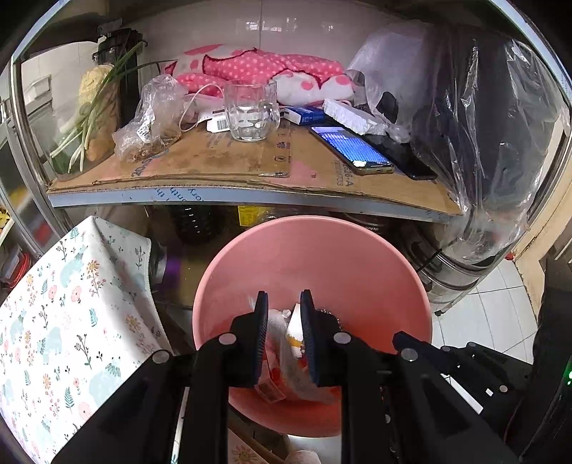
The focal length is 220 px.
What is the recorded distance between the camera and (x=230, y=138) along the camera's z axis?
1.046 feet

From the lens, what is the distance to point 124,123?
1.061ft

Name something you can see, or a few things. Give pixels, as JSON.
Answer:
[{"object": "clear wrapper", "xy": [282, 357]}]

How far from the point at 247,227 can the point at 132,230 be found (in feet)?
1.058

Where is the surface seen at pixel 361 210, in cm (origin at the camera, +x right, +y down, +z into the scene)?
(10.6, -4.4, 28.9)

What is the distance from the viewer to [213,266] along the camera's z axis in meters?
0.198

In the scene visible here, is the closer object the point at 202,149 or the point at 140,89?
the point at 202,149

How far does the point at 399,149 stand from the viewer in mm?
341

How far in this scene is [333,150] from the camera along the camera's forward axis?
0.304m

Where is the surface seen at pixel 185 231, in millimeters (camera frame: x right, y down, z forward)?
(-313, -35, 646)

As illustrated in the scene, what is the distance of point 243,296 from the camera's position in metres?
0.253

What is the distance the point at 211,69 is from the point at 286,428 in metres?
0.599

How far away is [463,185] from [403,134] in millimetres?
167

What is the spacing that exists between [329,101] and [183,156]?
11.89 inches

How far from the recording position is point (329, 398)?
9.51 inches

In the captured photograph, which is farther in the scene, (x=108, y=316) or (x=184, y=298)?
(x=184, y=298)

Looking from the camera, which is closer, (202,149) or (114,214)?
(202,149)

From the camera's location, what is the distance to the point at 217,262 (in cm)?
20.2
